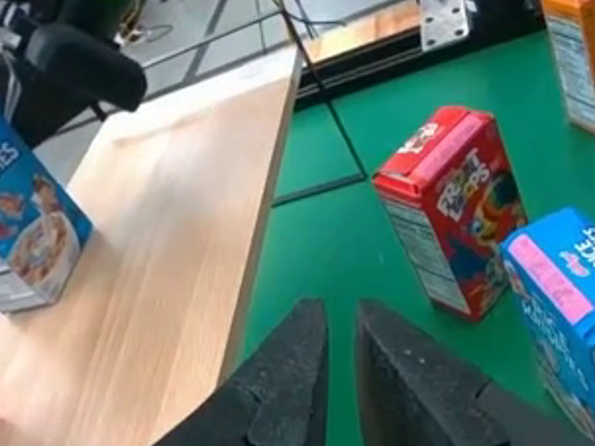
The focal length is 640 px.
(1) What depth would a depth sensor at the camera report for the spot at pixel (242, 431)?
Solution: 6.3 cm
(2) What depth would a depth sensor at the camera report for the spot at pixel (362, 246)?
Solution: 53.4 cm
(3) Estimate how far the spot at pixel (89, 171) lies from the spot at pixel (242, 431) in the physical scene.
Solution: 47.8 cm
(4) Tell me how far into the scene the spot at pixel (468, 28) sits, measured from the camera.
Solution: 66.3 cm
(5) Can you tell if the spot at pixel (89, 171) is closer to the camera than the spot at pixel (116, 287)? Answer yes or no.
Solution: No
(6) the spot at pixel (138, 340) vs the spot at pixel (77, 24), which is further away
Solution: The spot at pixel (77, 24)
(7) The spot at pixel (468, 28) to the spot at pixel (77, 24), how far?
Solution: 42.7 cm
